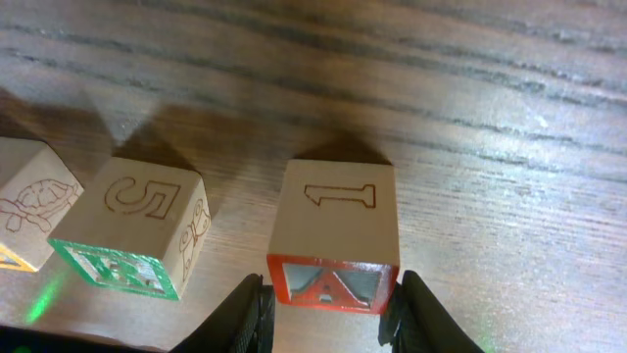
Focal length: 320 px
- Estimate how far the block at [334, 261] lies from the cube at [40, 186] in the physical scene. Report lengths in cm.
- Around 9.4 cm.
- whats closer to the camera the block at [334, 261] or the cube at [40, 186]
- The block.
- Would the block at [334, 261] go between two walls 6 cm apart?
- Yep.
